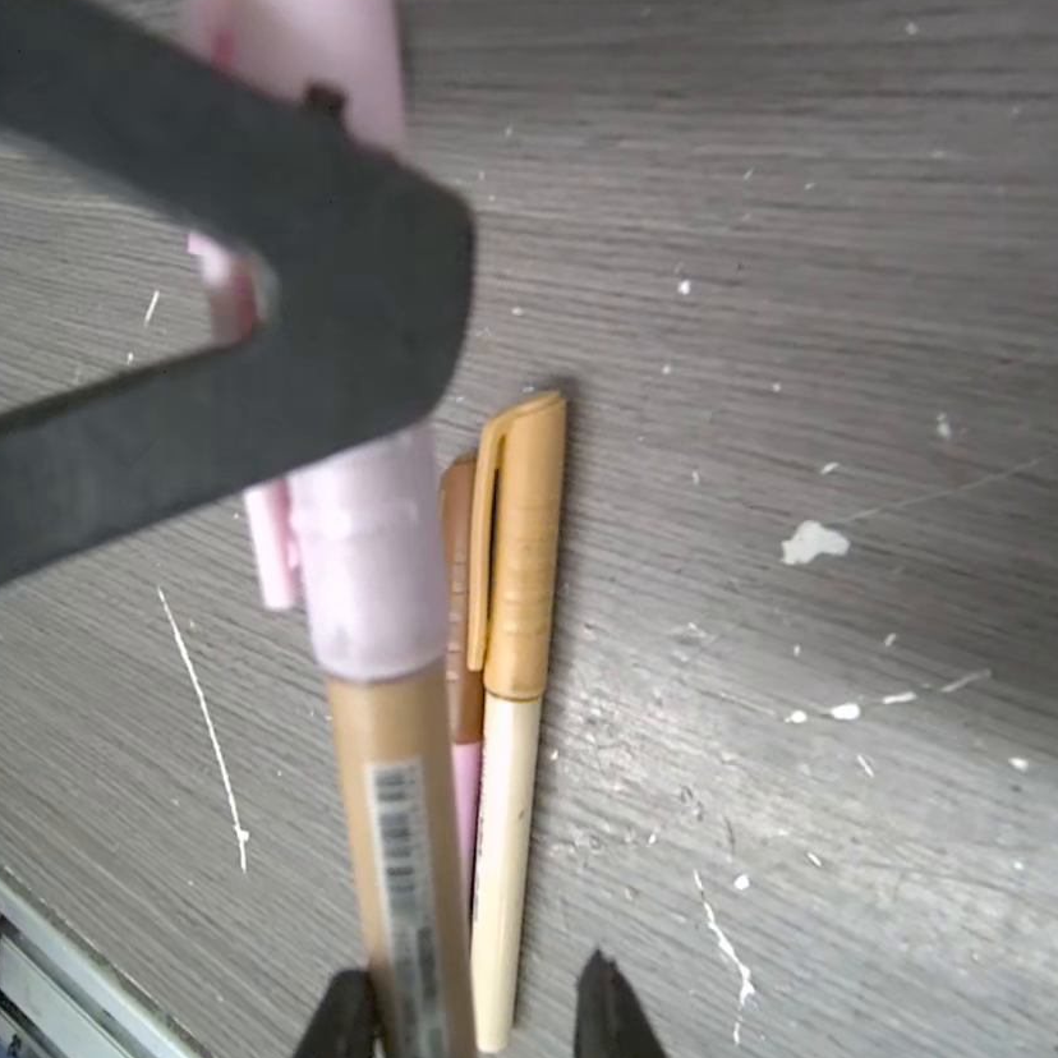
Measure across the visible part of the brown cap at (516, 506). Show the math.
Physical size: about 5.5 cm
Edges: (502, 695), (525, 401)
Size in the image = sqrt((525 - 502)^2 + (695 - 401)^2) = 295 px
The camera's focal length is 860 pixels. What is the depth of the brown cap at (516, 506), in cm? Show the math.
Depth = focal length * physical size / size in the image = 860 * 5.5 / 295 = 16.0 cm
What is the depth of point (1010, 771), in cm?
13.9
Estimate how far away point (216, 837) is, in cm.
24.8
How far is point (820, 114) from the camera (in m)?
0.144
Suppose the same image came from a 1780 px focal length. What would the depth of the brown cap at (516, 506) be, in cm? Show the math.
Depth = focal length * physical size / size in the image = 1780 * 5.5 / 295 = 33.2 cm
